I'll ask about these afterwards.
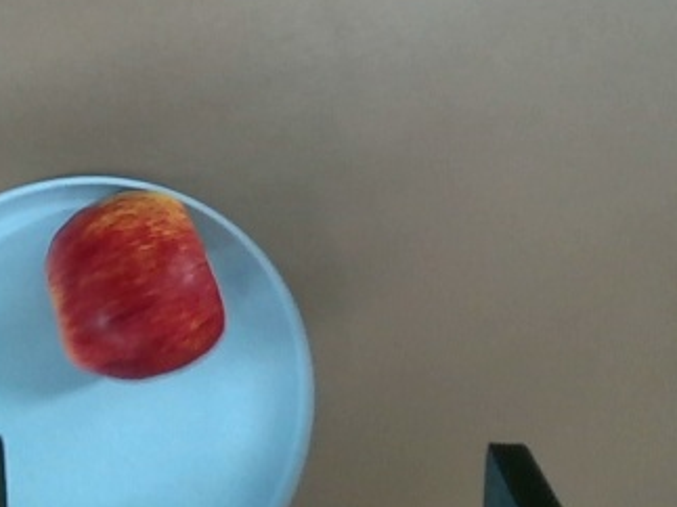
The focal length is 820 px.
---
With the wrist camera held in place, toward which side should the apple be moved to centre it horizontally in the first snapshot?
right
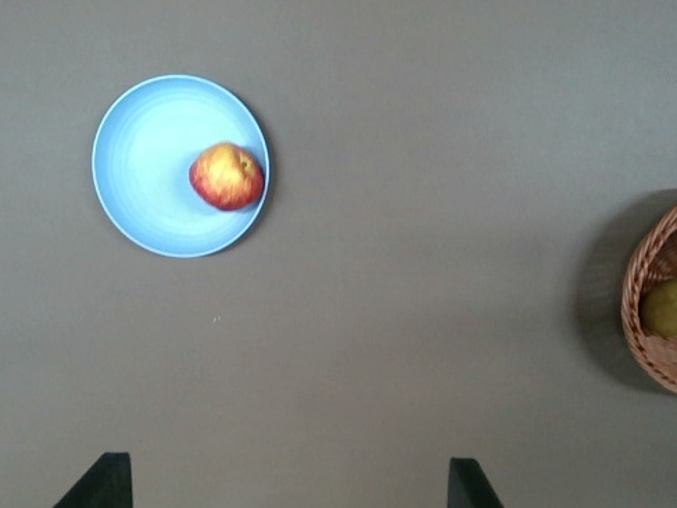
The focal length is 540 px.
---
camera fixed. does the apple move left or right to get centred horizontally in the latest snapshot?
right
